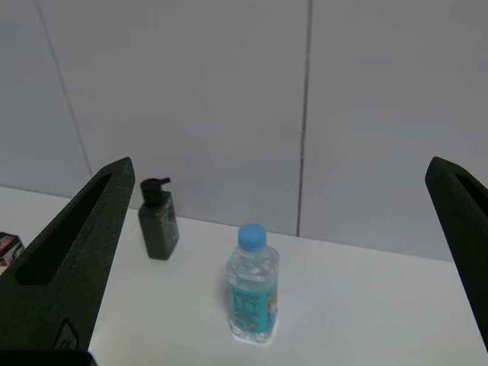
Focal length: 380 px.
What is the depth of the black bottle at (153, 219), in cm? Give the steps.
Actual span ≈ 5.9 cm
Opposite edges: (140, 222), (175, 216)
Span in the image = sqrt((175 - 140)^2 + (222 - 216)^2) = 36 px
Distance from the camera = focal length * actual span / span in the image = 380 * 5.9 / 36 = 62.3 cm
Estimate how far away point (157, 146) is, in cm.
64.6
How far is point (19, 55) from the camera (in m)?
0.610
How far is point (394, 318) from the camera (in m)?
0.545
